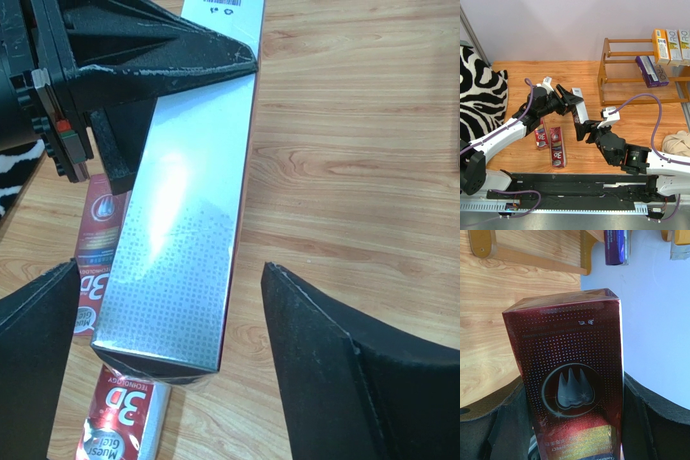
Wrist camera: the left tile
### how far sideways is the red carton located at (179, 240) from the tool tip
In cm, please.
0.4 to the right

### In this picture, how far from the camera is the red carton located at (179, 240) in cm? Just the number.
14.9

